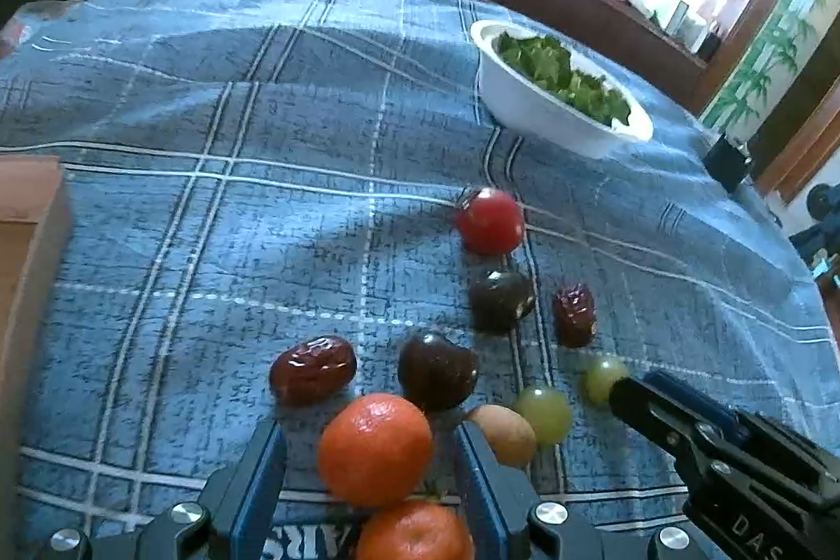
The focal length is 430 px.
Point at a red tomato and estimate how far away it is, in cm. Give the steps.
Position in the image: (488, 219)
Edge pixels: (475, 191), (506, 253)
Size in pixels = sqrt((506 - 475)**2 + (253 - 191)**2) = 69 px
Physical size ~ 3.3 cm
Distance = focal length * physical size / size in pixels = 430 * 3.3 / 69 = 20.6 cm
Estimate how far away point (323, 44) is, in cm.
25.2
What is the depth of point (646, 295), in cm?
22.4
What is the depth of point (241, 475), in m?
0.09
